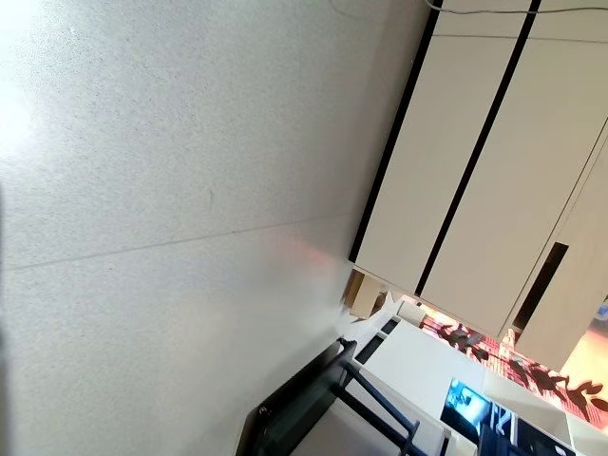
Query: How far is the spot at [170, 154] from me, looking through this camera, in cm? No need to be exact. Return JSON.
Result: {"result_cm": 47}
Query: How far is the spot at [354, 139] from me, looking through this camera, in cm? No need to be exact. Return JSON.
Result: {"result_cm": 90}
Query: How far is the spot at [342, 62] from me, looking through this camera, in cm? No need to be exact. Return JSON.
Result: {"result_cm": 73}
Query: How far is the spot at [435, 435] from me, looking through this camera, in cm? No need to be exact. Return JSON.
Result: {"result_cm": 130}
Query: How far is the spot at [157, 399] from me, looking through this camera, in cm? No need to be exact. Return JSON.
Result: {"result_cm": 61}
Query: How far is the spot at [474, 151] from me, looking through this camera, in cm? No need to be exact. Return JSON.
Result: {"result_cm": 91}
